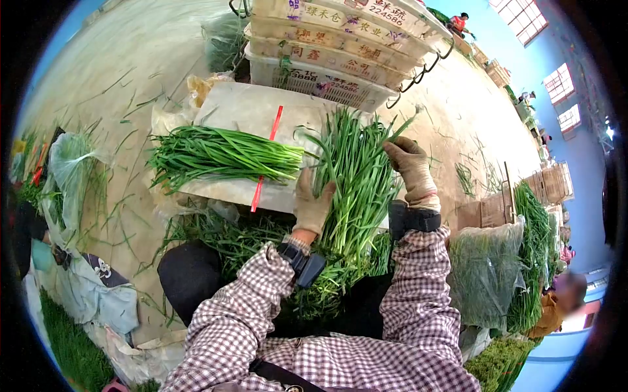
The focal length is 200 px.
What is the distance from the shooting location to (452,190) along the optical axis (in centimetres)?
117.0

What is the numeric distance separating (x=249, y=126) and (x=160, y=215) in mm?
538

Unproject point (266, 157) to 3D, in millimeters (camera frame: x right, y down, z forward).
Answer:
(-113, -106, 480)

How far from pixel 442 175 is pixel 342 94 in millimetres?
897

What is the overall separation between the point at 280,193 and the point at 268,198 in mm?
34

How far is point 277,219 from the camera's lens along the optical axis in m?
0.601

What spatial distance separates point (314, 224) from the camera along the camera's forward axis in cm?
38.8

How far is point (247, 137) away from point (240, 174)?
0.319 feet

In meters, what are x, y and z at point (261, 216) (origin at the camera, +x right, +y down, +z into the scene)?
(-0.157, 0.047, 0.601)

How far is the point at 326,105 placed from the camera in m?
0.643

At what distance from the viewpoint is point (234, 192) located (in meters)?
0.488

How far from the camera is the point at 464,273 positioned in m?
0.816

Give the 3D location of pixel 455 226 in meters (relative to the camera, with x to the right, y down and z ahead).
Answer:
(0.953, 0.172, 1.094)

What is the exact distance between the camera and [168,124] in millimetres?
576

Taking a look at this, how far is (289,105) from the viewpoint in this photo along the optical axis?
593mm

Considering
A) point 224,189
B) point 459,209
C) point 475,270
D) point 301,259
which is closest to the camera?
point 301,259

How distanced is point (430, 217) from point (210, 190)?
1.647 feet

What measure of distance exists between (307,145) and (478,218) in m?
1.530

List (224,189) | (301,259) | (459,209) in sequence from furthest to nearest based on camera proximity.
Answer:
(459,209) > (224,189) > (301,259)

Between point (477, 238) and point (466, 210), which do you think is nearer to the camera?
point (477, 238)

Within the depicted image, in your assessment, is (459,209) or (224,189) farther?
(459,209)

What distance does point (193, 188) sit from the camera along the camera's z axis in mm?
470

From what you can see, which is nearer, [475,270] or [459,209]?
[475,270]
